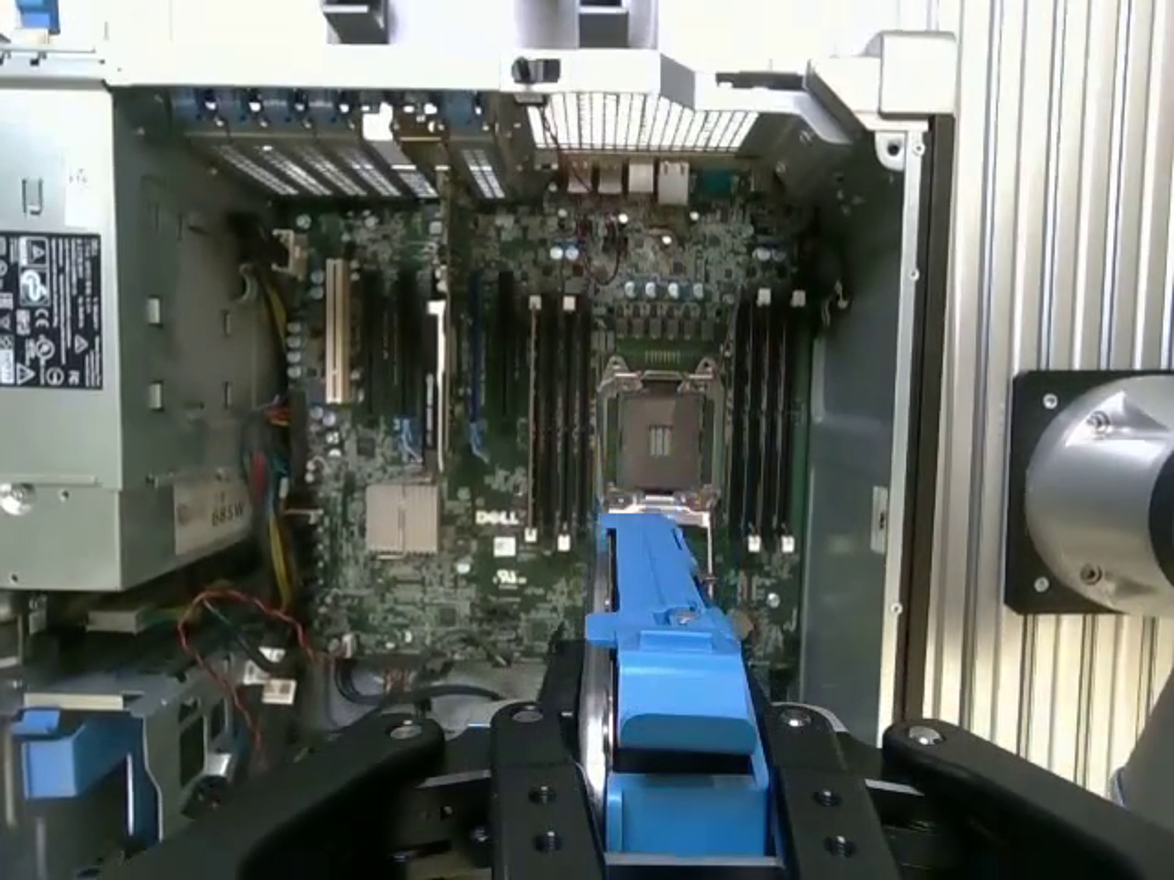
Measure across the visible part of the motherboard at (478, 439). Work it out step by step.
Real size ≈ 31.9 cm
Opposite edges: (293, 448), (806, 425)
Apparent size = √((806 − 293)² + (448 − 425)²) = 514 px
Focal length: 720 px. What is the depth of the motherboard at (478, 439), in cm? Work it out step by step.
Distance = focal length × real size / apparent size = 720 × 31.9 / 514 = 44.7 cm
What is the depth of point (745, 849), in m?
0.091
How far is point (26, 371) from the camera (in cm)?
30.0
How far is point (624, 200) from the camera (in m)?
0.433
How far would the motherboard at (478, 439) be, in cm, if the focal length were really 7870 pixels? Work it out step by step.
Distance = focal length × real size / apparent size = 7870 × 31.9 / 514 = 488.4 cm
